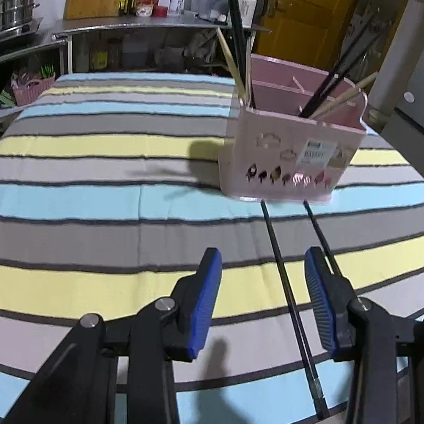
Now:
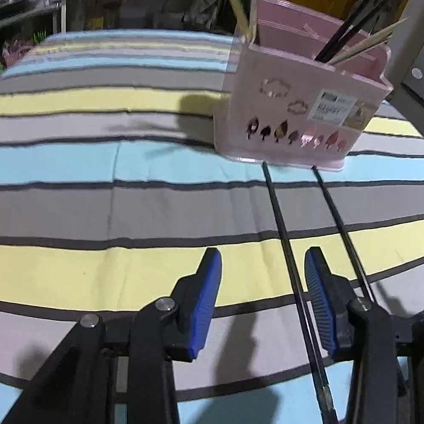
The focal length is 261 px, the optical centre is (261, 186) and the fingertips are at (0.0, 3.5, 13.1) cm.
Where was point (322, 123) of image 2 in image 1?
[309, 166]
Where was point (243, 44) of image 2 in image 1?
[241, 106]
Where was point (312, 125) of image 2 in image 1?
[301, 168]
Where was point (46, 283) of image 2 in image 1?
[86, 301]
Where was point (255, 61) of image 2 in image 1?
[252, 121]
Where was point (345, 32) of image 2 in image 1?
[330, 83]
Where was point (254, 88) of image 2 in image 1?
[252, 142]
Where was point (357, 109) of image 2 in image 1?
[339, 152]
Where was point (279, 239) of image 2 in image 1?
[276, 263]
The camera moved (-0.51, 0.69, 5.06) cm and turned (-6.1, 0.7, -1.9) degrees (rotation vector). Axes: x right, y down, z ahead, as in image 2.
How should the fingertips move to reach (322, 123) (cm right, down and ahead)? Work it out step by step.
Match in image 1: (309, 166)
Lens distortion: too large to triangulate
Depth by eye ≈ 23.2 cm
Right of the camera ≈ 5.6 cm
Down from the camera ≈ -5.9 cm
Offset = (right, down, depth) - fingertips = (5.6, -5.9, 23.2) - (0.0, 3.5, 13.1) = (5.6, -9.4, 10.1) cm
If I closed now, would that point be between the fingertips? no
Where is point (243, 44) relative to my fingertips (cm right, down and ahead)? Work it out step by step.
Match in image 1: (241, 106)
Lens distortion: too large to triangulate
Depth by eye ≈ 17.5 cm
Right of the camera ≈ -1.4 cm
Down from the camera ≈ -10.7 cm
Offset = (right, down, depth) - fingertips = (-1.4, -10.7, 17.5) - (0.0, 3.5, 13.1) = (-1.4, -14.2, 4.4) cm
If I closed now, would that point be between the fingertips? no
